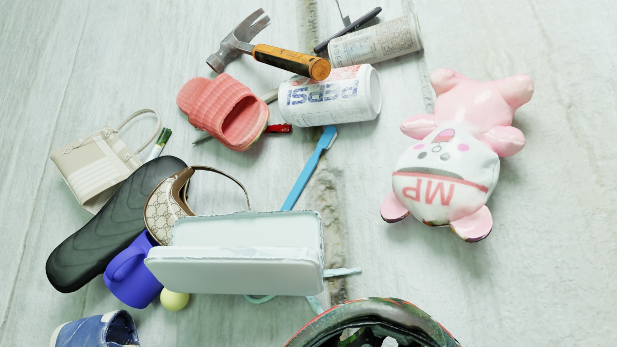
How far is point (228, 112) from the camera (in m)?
0.700
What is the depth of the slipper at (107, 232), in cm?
70.8
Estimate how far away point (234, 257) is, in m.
0.510
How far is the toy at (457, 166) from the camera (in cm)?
52.9
